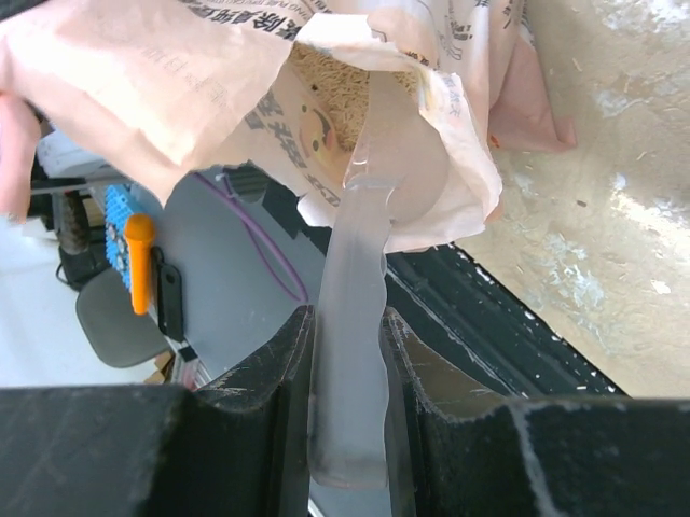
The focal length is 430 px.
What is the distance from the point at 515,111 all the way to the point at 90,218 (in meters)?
1.84

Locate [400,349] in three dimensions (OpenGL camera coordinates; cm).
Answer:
(1.1, -2.0, -10.2)

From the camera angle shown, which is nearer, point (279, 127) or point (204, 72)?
point (204, 72)

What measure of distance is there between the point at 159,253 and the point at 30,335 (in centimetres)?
199.7

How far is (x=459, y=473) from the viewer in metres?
0.05

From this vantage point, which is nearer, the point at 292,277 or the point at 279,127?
the point at 279,127

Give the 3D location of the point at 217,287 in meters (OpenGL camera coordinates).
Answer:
(-0.203, -0.033, -0.633)

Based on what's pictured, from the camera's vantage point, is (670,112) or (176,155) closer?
(176,155)

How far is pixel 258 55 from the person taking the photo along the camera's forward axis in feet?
0.51

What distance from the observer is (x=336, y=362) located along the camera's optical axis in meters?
0.12

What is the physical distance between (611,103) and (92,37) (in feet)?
0.87

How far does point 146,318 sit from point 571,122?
1.34 meters

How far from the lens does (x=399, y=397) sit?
87 millimetres

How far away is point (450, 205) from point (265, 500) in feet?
0.50

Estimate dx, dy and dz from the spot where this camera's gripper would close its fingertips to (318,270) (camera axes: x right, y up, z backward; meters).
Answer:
(-0.037, 0.012, -0.314)

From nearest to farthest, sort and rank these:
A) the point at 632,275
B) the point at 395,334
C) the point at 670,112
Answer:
the point at 395,334 → the point at 670,112 → the point at 632,275

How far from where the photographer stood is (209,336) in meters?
0.70

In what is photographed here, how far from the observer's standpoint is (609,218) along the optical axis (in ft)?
0.87

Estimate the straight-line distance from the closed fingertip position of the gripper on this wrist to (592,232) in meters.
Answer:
0.20

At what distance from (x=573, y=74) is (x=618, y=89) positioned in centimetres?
2.8

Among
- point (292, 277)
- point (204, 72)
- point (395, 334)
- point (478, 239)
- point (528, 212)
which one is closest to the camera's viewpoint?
point (395, 334)

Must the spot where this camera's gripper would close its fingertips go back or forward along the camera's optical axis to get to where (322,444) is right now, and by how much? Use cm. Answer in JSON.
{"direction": "back", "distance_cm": 4.1}

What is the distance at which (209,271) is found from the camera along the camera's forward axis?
2.090ft

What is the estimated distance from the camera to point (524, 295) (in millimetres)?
317

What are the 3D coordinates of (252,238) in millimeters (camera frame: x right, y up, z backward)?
(-126, 34, -534)

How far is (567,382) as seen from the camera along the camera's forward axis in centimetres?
30.8

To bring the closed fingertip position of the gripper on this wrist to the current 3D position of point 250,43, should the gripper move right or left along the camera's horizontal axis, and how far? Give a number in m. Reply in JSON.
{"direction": "left", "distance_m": 0.037}
